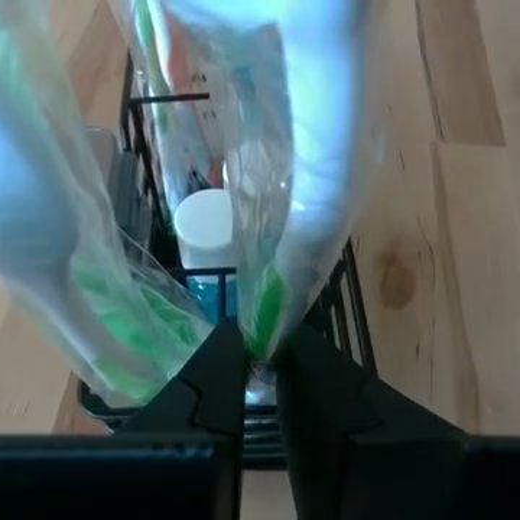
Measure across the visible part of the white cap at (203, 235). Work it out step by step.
Physical span ≈ 2.3 cm
Endpoints: (201, 191), (206, 268)
Apparent span = √((206 − 201)² + (268 − 191)²) = 77 px
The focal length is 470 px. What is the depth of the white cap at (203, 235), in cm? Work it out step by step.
Distance = focal length × physical span ÷ apparent span = 470 × 2.3 ÷ 77 = 14.0 cm
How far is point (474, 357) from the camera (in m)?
0.215
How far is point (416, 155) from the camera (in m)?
0.278
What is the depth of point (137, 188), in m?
0.170
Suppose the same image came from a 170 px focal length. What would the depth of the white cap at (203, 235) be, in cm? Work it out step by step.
Distance = focal length × physical span ÷ apparent span = 170 × 2.3 ÷ 77 = 5.1 cm
